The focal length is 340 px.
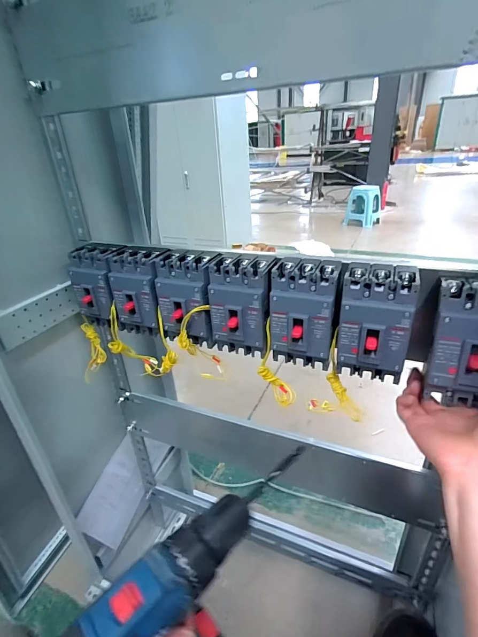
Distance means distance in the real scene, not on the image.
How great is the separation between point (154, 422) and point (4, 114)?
2.266 ft

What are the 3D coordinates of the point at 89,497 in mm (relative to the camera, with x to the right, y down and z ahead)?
(-312, 374, 704)

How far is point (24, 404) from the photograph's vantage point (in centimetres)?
53.2

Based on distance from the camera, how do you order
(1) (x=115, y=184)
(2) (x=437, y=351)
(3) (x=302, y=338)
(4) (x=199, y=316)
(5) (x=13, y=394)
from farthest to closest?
(1) (x=115, y=184) > (5) (x=13, y=394) > (4) (x=199, y=316) > (3) (x=302, y=338) > (2) (x=437, y=351)

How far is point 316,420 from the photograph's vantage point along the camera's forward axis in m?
1.363

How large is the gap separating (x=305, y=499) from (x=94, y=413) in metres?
0.771

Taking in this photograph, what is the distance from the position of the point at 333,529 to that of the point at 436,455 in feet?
2.933

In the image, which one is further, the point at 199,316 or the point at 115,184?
the point at 115,184

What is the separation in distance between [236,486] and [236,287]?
1008mm

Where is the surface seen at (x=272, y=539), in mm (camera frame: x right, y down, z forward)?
(76, 501, 764)

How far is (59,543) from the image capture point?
0.944 m

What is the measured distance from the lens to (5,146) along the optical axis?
0.476 m

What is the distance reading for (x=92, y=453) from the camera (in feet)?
2.301

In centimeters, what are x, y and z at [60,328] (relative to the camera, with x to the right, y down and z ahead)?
(-30.2, 1.8, 57.1)

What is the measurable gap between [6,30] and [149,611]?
69.2 cm

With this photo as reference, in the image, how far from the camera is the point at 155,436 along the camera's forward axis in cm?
88.5

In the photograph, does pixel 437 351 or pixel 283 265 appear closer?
pixel 437 351

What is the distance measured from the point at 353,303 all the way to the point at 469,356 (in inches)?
4.82

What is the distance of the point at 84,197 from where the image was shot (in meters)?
0.585

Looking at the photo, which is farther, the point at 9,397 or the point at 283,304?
the point at 9,397

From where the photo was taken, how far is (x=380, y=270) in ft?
1.266

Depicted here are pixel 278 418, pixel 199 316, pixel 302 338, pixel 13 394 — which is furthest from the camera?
pixel 278 418

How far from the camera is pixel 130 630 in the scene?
21.4 centimetres
